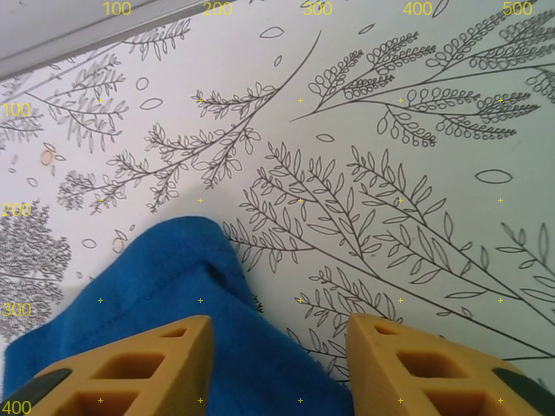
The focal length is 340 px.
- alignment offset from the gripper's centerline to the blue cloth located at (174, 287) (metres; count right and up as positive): (-0.034, +0.000)
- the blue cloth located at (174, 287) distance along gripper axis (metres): 0.018
